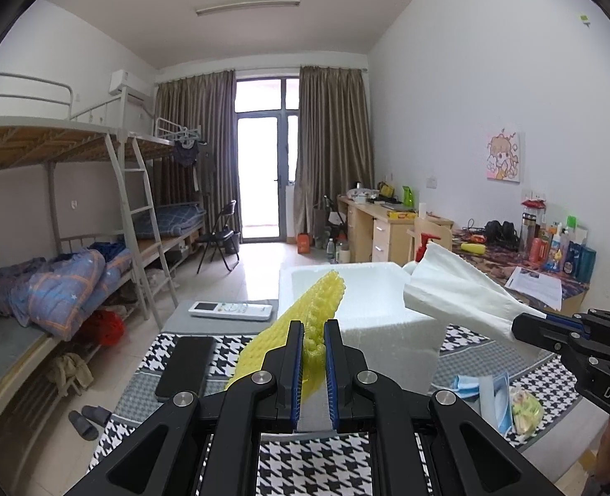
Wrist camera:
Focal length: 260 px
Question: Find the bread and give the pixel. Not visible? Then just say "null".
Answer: null

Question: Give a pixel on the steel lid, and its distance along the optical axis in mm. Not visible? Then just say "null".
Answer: null

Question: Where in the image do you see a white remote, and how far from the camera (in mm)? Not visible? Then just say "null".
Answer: column 232, row 310, 518 millimeters

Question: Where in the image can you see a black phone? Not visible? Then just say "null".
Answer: column 184, row 367

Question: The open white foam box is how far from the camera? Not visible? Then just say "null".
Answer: 366 millimeters

